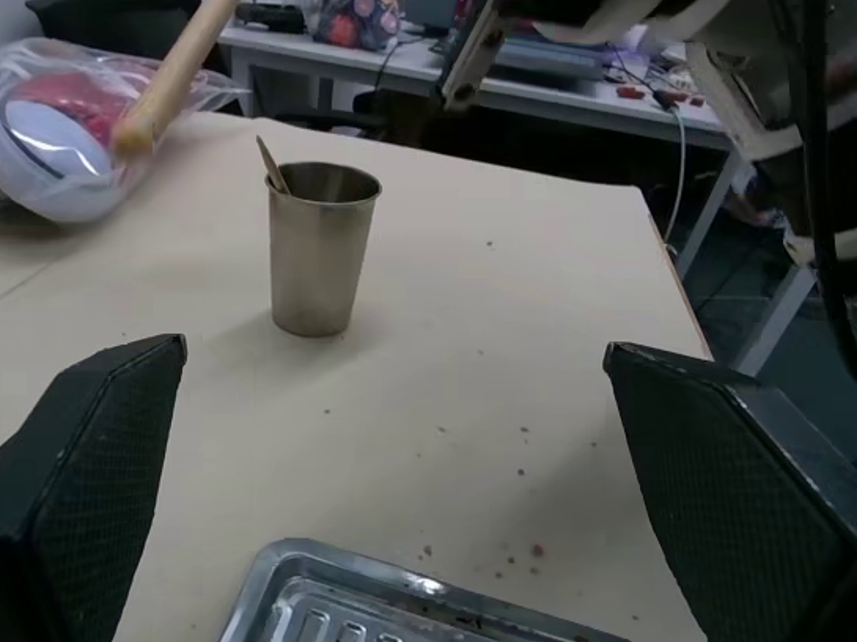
Query: Estimate the actual length of the cup. I need it in centimetres. Tell me briefly.
Result: Along its longest axis, the cup measures 9.8 centimetres.
Query: Is the cup's width under 2 centimetres? (yes/no)
Result: No.
